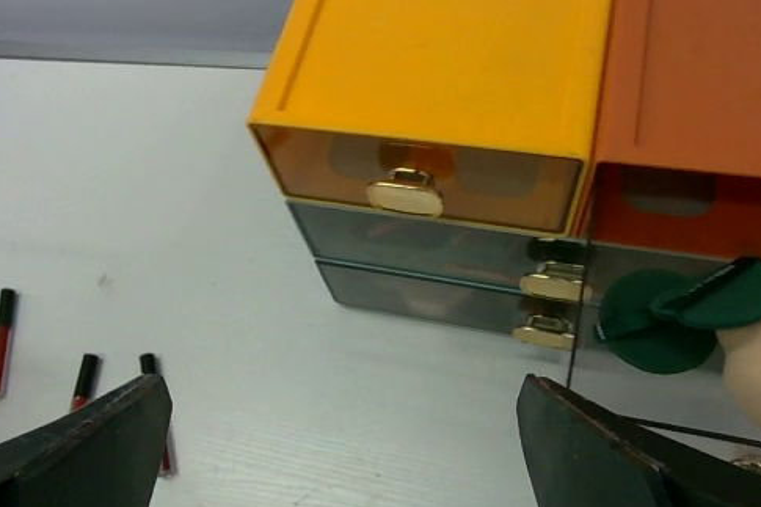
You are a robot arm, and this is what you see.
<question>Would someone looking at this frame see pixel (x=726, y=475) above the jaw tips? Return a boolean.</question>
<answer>False.</answer>
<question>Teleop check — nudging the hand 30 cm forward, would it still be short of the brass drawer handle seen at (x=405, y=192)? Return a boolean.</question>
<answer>False</answer>
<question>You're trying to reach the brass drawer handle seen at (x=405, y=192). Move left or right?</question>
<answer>Pretty sure it's right.</answer>
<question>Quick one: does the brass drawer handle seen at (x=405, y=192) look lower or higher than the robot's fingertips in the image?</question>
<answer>In the image, the brass drawer handle seen at (x=405, y=192) appears higher than the robot's fingertips.</answer>
